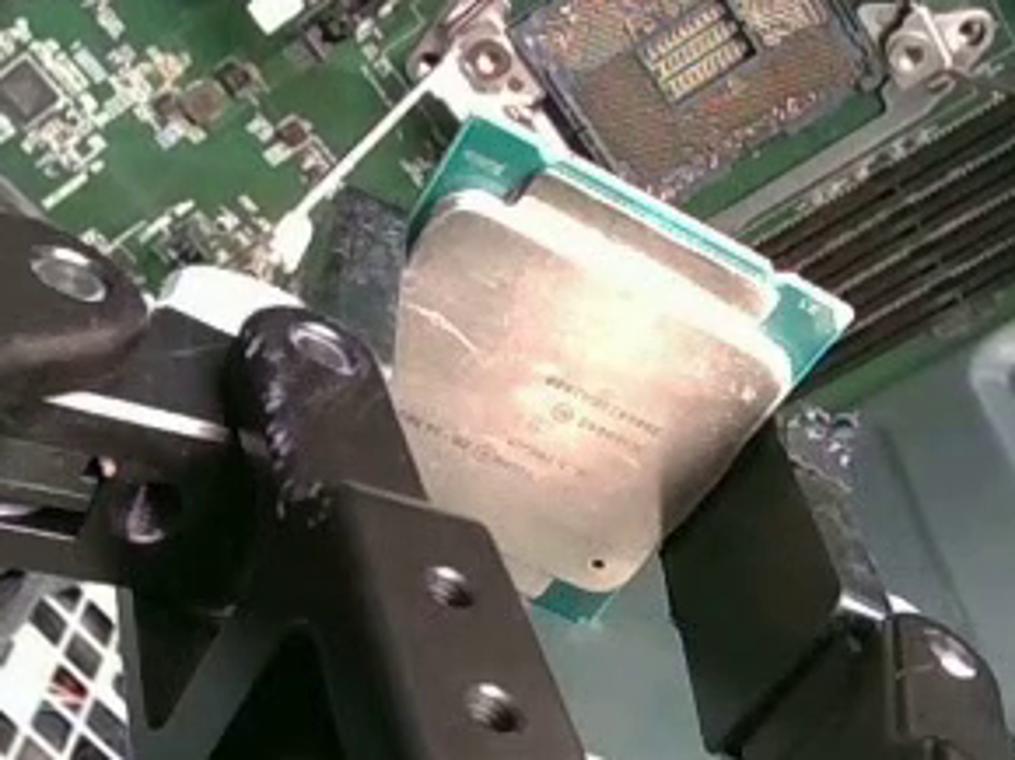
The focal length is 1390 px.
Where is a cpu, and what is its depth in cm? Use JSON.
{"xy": [582, 383], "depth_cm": 14.4}
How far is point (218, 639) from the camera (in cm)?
10.6
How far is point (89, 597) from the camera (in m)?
0.368
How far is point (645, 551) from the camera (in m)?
0.154
